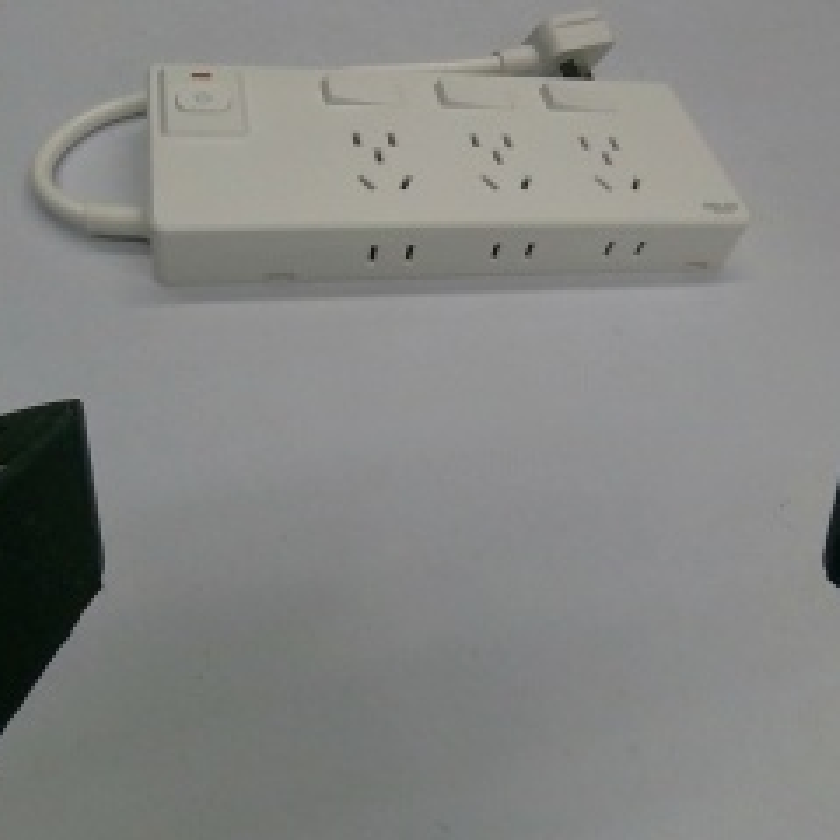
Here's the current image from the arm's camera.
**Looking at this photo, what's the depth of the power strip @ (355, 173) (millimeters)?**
258

